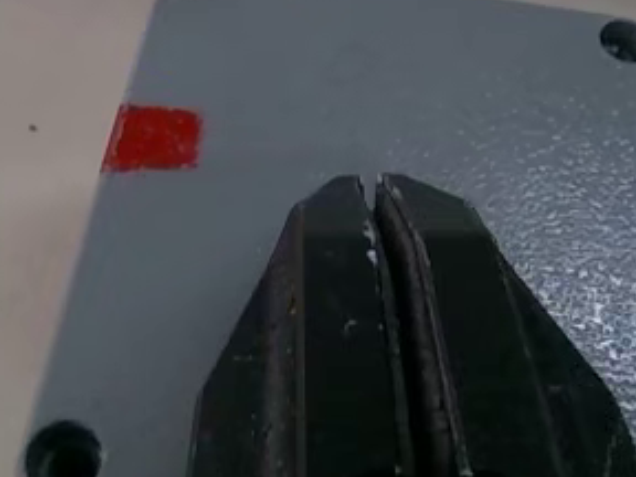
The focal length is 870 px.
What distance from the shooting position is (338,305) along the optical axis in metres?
0.072

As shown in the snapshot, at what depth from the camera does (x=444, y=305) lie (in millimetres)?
71

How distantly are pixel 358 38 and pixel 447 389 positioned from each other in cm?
6.4

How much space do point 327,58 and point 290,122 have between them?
1.1 cm

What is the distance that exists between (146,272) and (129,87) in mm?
26

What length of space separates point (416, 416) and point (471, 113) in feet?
0.180

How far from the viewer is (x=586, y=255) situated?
0.104m

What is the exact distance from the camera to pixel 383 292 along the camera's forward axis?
0.251ft

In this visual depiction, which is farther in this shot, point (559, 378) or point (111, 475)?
point (111, 475)

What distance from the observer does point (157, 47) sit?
11.3cm

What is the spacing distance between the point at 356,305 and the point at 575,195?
0.046 m

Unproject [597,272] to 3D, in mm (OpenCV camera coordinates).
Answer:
(32, 4, 103)

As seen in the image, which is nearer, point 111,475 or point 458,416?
point 458,416

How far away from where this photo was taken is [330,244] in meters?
0.083

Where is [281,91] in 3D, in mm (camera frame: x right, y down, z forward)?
(-5, -19, 110)

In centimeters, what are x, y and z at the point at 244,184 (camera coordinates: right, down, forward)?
(-0.9, -0.7, 10.6)

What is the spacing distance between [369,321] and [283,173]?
0.039 metres

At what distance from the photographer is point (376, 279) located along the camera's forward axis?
0.077 m

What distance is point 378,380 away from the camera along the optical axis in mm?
66

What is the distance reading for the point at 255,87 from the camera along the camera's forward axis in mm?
111
